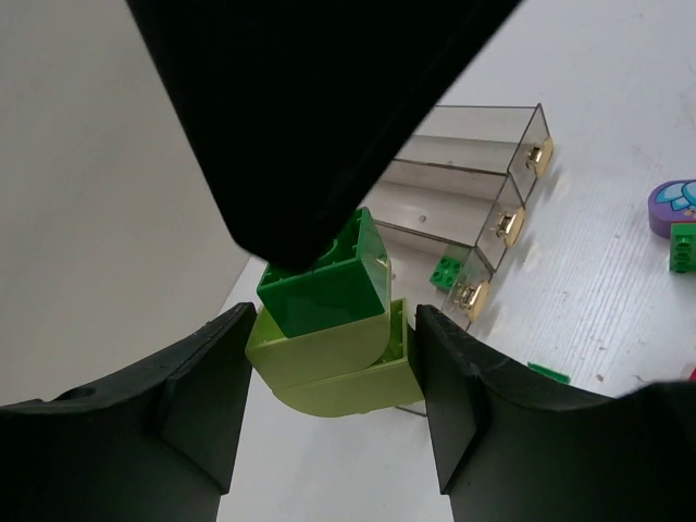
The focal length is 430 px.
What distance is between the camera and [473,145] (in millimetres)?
511

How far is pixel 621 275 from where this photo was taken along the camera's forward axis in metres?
0.37

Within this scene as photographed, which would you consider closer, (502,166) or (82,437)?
(82,437)

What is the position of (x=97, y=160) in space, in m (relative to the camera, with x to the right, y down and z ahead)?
(-0.278, -0.117, 0.462)

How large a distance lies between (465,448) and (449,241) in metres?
0.33

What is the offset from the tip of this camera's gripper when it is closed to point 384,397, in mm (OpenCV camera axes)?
(16, 25, -14)

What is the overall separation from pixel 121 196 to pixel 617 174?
529 millimetres

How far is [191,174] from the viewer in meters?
0.55

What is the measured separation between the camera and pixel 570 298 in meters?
0.38

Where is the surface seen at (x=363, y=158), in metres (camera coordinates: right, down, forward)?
(0.002, -0.014, 0.053)

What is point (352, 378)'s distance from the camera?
0.429ft

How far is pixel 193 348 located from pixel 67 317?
1.592 ft

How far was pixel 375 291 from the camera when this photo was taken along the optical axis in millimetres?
114

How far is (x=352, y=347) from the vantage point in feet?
0.41

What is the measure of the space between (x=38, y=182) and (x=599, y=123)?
57.9cm

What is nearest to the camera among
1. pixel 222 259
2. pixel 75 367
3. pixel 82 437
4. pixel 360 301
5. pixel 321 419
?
pixel 82 437

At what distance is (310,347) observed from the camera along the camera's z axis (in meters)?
0.13

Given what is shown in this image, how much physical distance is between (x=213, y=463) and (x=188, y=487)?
1.6 centimetres

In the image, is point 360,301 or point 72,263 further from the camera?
point 72,263

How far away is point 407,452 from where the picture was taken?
406mm

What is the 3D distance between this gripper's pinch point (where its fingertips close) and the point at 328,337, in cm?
2.6

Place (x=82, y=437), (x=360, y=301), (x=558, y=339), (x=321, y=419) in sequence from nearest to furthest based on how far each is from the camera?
1. (x=82, y=437)
2. (x=360, y=301)
3. (x=558, y=339)
4. (x=321, y=419)

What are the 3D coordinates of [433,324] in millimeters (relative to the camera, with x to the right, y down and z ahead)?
(24, 17, 123)

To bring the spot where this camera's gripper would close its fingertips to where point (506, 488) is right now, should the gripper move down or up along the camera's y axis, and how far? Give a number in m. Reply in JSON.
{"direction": "down", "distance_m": 0.020}

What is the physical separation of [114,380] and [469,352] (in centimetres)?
7.6

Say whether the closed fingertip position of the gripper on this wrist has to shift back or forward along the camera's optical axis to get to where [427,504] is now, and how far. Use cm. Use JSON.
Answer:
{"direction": "forward", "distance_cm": 22.7}

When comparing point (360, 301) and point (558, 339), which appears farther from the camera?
point (558, 339)
